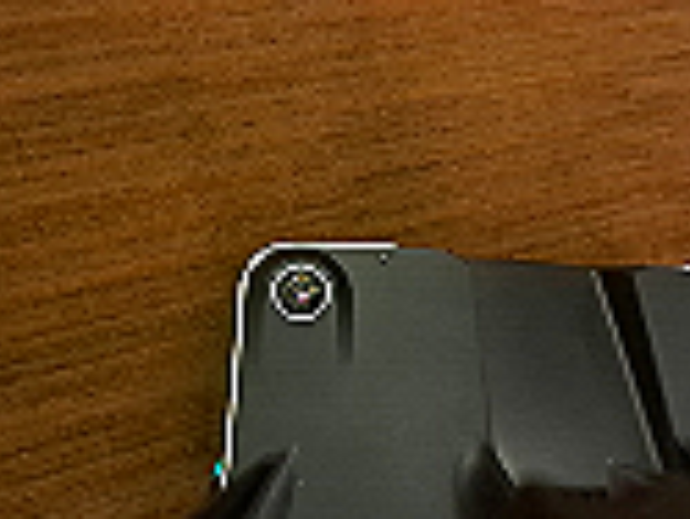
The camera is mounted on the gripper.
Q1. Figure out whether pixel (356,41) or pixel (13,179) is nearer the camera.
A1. Pixel (13,179)

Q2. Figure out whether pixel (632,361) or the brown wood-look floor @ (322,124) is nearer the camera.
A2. Pixel (632,361)

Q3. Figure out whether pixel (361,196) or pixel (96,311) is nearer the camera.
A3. Pixel (96,311)

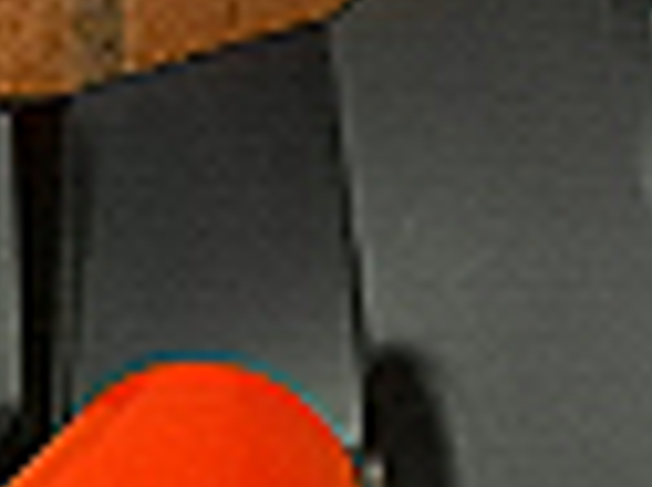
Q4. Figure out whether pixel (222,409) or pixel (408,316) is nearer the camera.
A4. Pixel (222,409)

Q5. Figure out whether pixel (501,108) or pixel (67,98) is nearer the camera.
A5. Pixel (501,108)

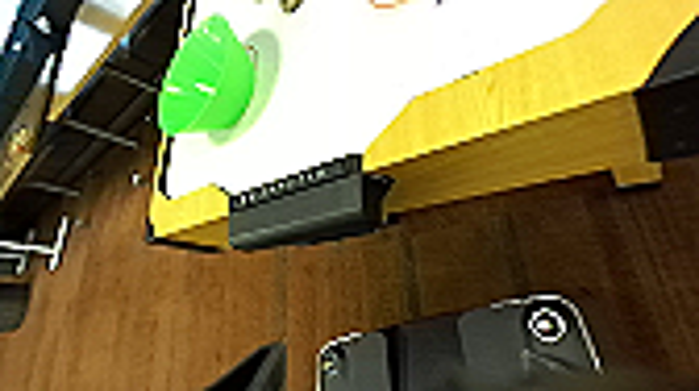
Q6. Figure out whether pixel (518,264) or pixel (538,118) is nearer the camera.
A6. Pixel (538,118)

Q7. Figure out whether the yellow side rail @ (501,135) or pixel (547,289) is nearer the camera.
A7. The yellow side rail @ (501,135)

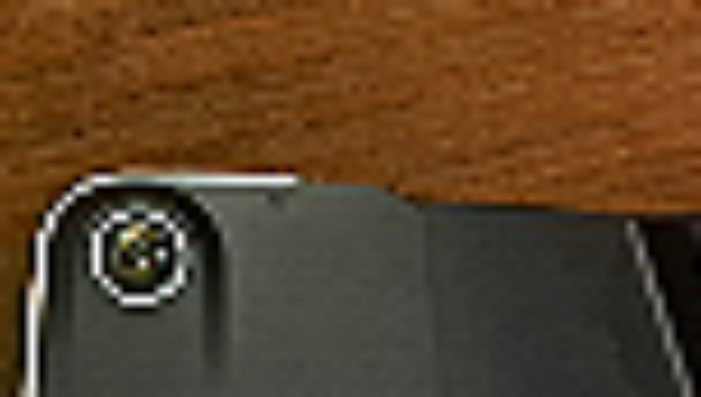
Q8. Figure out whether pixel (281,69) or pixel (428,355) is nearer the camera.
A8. Pixel (428,355)

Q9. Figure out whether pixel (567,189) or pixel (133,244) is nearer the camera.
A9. Pixel (133,244)

